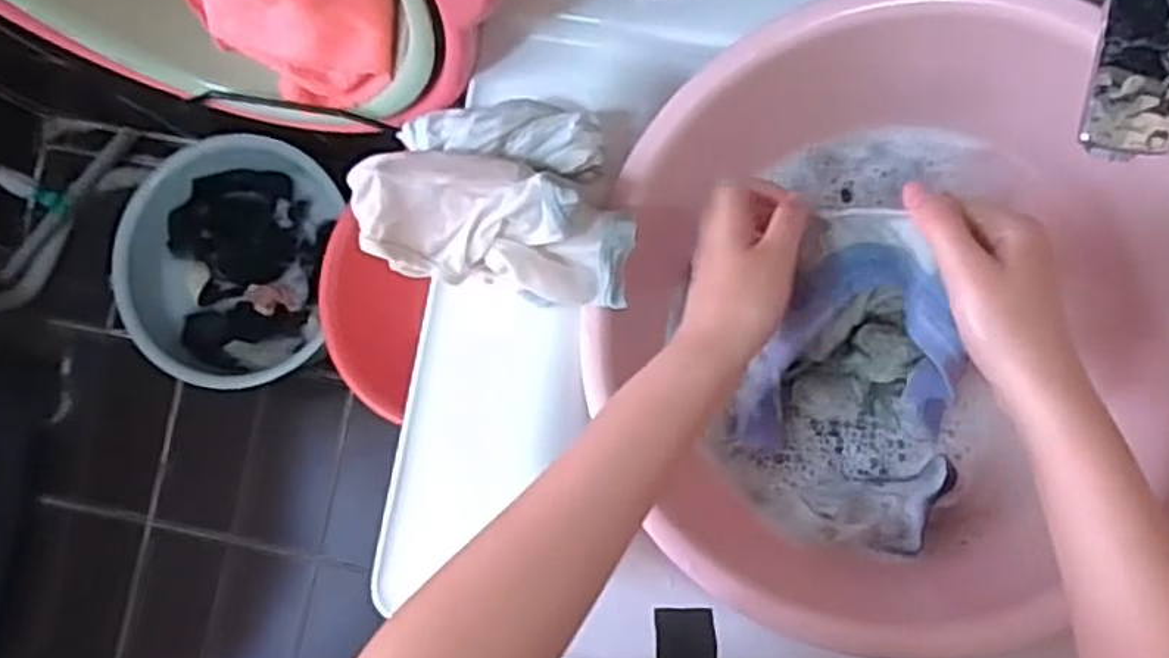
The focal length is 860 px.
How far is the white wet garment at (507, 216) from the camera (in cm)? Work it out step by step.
Endpoints: (355, 219), (630, 219)
Real size ≈ 15.6 cm
Size in pixels = 630 - 355 = 275 px
Distance from the camera = focal length × real size / size in pixels = 860 × 15.6 / 275 = 48.8 cm
